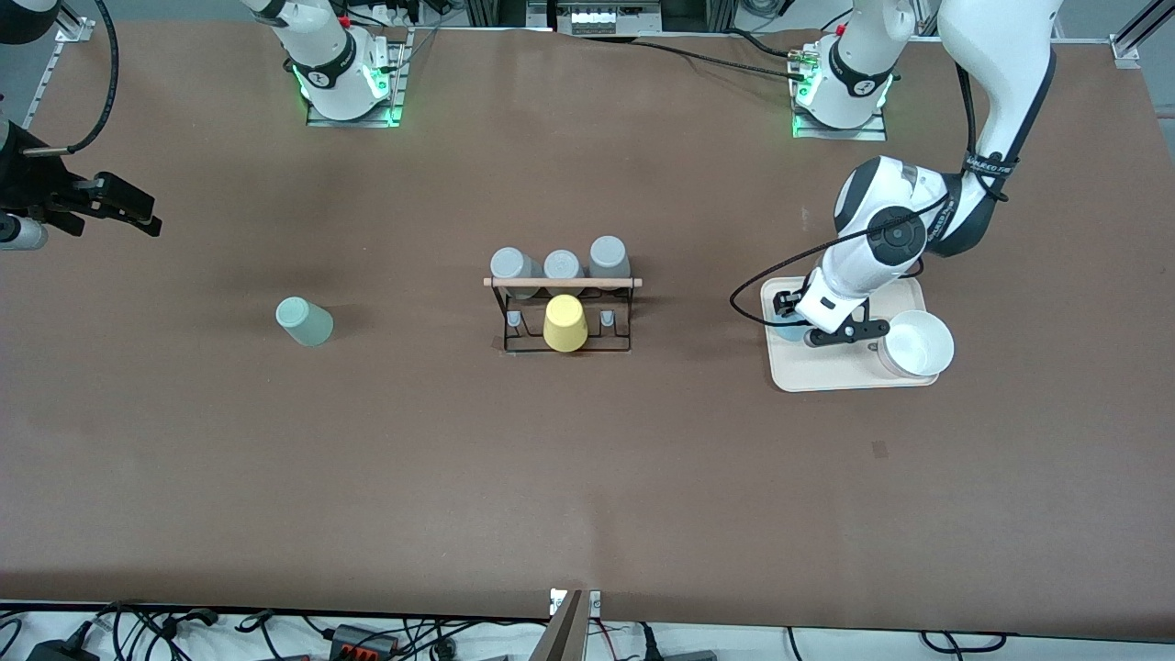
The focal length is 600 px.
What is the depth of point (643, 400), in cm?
107.7
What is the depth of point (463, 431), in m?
1.058
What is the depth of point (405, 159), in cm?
124.0
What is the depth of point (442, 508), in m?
1.015
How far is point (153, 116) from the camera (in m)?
1.273
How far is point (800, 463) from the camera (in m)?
1.040
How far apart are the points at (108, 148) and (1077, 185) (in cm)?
200.1
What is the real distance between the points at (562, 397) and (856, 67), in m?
0.825
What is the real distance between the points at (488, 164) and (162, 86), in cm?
74.1
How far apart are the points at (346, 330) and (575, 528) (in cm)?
55.6
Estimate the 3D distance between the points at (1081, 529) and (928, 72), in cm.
95.7
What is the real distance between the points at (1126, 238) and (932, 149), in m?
0.405
